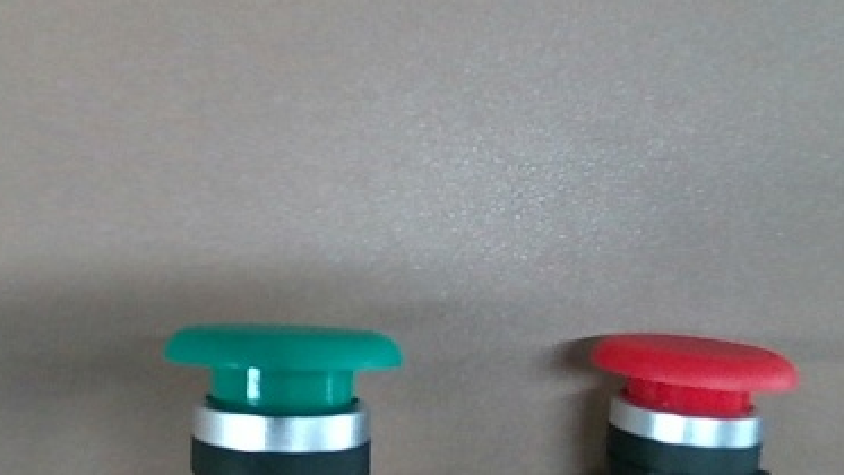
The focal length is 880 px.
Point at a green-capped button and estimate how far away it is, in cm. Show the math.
Location: (270, 367)
Endpoints: (281, 415), (284, 327)
Span in pixels = √((284 - 281)² + (415 - 327)²) = 88 px
Physical span ≈ 1.3 cm
Distance from the camera = focal length · physical span / span in pixels = 880 · 1.3 / 88 = 13.0 cm
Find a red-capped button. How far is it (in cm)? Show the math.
Location: (682, 374)
Endpoints: (599, 364), (792, 388)
Span in pixels = √((792 - 599)² + (388 - 364)²) = 194 px
Physical span ≈ 3.6 cm
Distance from the camera = focal length · physical span / span in pixels = 880 · 3.6 / 194 = 16.3 cm
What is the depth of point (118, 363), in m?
0.190
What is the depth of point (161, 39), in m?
0.185
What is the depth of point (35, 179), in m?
0.187
